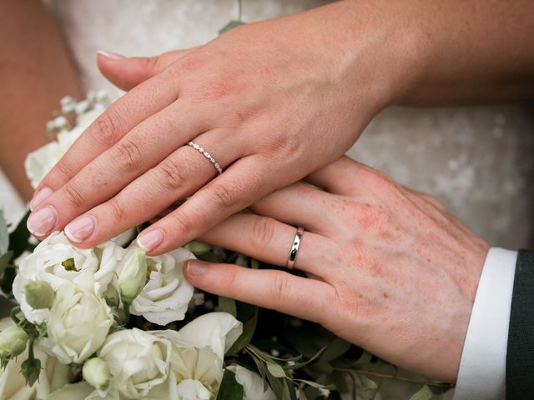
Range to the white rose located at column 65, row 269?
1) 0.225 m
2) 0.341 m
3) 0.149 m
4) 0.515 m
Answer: 2
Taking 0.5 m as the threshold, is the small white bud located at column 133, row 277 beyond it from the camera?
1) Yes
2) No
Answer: 2
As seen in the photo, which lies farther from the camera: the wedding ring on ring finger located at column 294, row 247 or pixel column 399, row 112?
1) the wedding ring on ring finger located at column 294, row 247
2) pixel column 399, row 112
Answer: 2
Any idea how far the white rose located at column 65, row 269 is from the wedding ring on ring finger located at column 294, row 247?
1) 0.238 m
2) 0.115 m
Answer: 2
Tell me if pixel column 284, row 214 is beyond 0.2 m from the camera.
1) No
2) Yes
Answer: 2
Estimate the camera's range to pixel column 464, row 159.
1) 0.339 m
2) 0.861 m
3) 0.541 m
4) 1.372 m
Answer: 3
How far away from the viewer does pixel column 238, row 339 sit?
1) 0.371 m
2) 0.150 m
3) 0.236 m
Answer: 1
